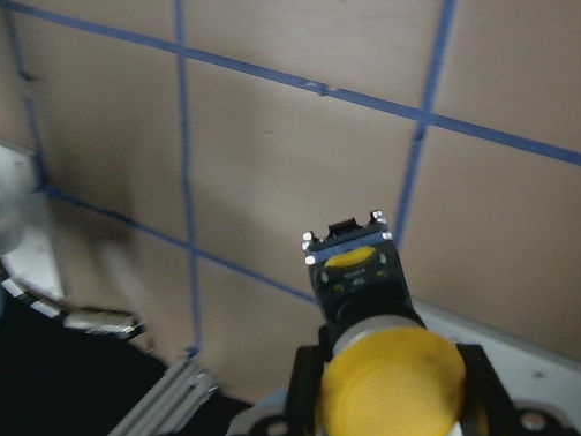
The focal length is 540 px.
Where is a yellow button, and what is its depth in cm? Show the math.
Location: (391, 397)
Edge pixels: (321, 394), (463, 394)
Span in the image = 463 − 321 = 142 px
True span ≈ 3.7 cm
Depth = focal length × true span ÷ span in the image = 540 × 3.7 ÷ 142 = 14.1 cm
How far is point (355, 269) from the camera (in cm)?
17.1
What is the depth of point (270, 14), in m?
0.45
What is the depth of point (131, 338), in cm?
79.3
